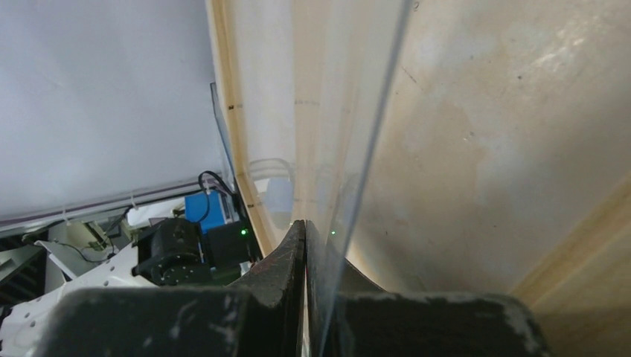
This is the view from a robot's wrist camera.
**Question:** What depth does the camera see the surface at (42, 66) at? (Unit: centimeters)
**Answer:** 47.3

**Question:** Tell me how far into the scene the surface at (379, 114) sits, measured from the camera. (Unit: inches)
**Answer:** 3.9

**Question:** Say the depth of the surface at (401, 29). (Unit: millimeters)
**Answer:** 82

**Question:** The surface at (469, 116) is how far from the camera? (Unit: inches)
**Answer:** 2.7

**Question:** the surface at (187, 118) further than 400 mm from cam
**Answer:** Yep.

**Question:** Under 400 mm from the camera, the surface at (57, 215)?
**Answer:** Nope.

